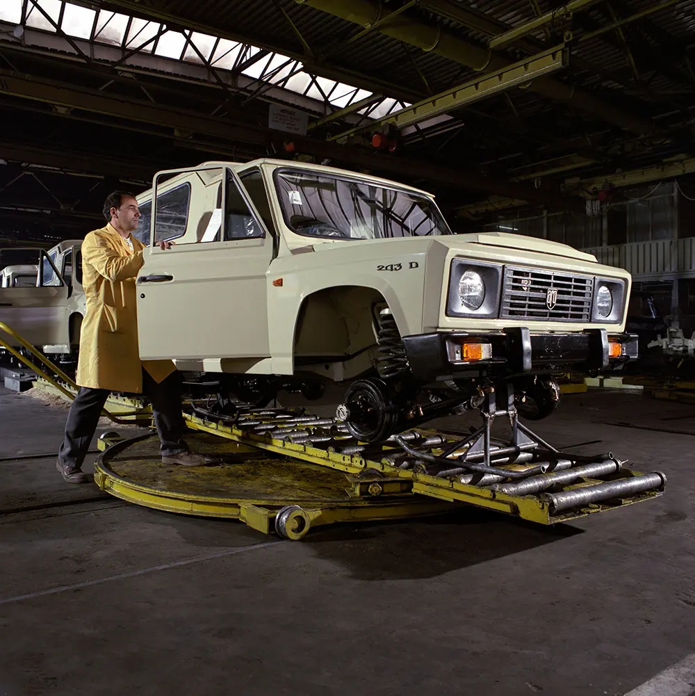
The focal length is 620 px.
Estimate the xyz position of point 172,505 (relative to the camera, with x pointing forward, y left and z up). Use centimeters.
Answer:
(353, 99, -90)

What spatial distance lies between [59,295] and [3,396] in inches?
79.8

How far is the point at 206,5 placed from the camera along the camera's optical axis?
293 inches

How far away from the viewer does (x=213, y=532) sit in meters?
3.36

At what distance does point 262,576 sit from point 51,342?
8116mm

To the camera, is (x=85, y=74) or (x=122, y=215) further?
(x=85, y=74)

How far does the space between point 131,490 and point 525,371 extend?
7.84 ft

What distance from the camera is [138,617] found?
7.61ft

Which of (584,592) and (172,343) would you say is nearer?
(584,592)

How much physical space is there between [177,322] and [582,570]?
2870 mm

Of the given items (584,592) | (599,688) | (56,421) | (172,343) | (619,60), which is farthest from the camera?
(619,60)

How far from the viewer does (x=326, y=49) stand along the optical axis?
841 centimetres

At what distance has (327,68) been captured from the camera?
8641 millimetres

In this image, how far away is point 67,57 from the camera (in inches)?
339

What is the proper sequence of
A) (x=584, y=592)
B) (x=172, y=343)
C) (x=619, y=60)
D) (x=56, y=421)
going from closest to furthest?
(x=584, y=592) → (x=172, y=343) → (x=56, y=421) → (x=619, y=60)

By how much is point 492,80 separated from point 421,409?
617 cm

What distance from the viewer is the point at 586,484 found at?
3346 millimetres

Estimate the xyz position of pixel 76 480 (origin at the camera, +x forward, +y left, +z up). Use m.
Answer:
(4.22, 1.84, -0.90)

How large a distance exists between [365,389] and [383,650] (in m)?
1.72

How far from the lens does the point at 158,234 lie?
15.2 ft

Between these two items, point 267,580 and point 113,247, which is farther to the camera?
point 113,247

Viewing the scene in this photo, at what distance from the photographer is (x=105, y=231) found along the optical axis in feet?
14.0

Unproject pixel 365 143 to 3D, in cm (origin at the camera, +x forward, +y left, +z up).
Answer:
(1180, -34, 388)
